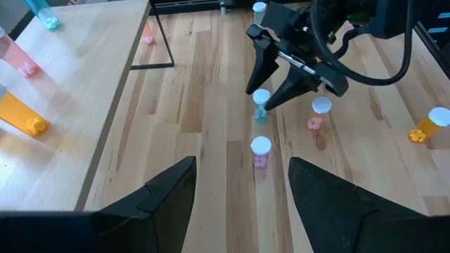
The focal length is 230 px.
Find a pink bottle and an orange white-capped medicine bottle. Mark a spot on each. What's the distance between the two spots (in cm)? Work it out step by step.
Pink bottle: pixel (13, 55), depth ≈ 27.4 cm
Orange white-capped medicine bottle: pixel (436, 121), depth ≈ 30.3 cm
Gap across the image ≈ 54.9 cm
Depth gap = 30.3 - 27.4 = 2.9 cm
Total distance = √(gap across the image² + depth gap²) = √(54.9² + 2.9²) = 55.0 cm
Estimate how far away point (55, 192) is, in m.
0.205
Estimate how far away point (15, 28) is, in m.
2.149
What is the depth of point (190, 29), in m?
0.558
